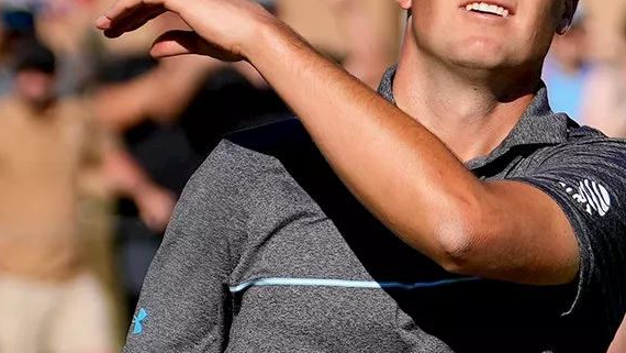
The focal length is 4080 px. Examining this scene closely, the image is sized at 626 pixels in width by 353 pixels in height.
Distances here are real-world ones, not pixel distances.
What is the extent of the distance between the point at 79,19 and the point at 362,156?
47.5ft

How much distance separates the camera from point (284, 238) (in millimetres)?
5505

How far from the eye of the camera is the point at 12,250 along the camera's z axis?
17252 millimetres

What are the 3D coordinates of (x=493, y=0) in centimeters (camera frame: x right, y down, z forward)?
(25, -24, 557)

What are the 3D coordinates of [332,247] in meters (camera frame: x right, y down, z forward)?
(0.03, 0.10, 5.47)

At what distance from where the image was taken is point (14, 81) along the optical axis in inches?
698

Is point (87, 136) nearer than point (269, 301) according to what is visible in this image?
No

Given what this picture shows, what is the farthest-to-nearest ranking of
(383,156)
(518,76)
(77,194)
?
(77,194) → (518,76) → (383,156)

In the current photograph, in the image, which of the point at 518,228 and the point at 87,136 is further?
the point at 87,136

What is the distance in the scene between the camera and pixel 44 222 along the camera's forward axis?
17404 mm

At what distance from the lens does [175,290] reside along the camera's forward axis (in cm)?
561

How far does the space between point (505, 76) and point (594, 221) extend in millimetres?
405

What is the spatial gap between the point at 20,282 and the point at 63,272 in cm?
20

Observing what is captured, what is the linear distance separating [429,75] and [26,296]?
38.1 ft

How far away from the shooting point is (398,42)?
2310 centimetres

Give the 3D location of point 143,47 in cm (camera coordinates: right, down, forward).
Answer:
(-87, -66, 2100)

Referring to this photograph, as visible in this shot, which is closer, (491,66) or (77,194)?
(491,66)

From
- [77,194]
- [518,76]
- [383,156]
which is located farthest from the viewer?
[77,194]

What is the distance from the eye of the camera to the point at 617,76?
737 inches

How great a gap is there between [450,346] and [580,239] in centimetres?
25

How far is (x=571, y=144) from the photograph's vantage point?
5.84 m

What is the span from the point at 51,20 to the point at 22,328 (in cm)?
227

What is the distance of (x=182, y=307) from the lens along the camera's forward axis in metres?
5.60
